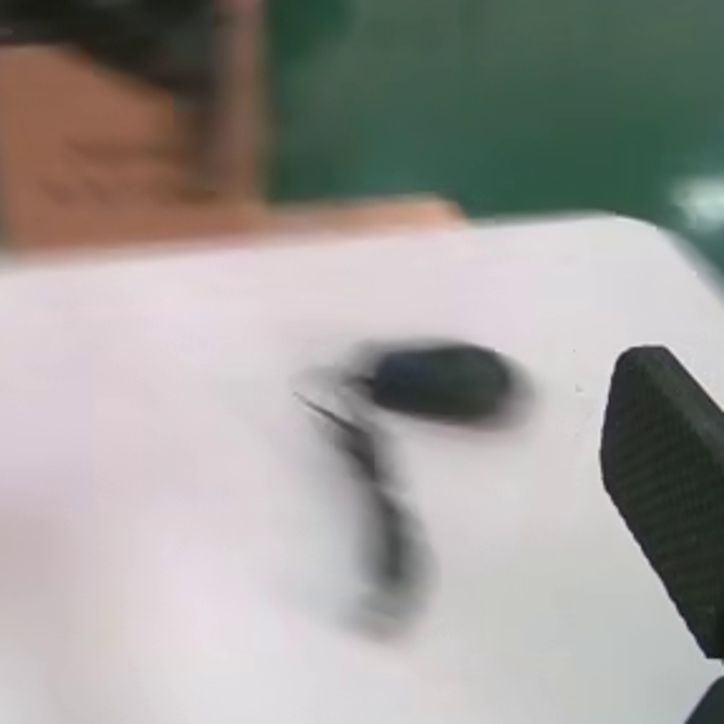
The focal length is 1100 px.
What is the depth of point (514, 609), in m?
0.517
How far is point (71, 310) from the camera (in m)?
0.655
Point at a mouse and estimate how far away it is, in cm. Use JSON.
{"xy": [441, 380], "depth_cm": 59.5}
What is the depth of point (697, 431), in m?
0.123
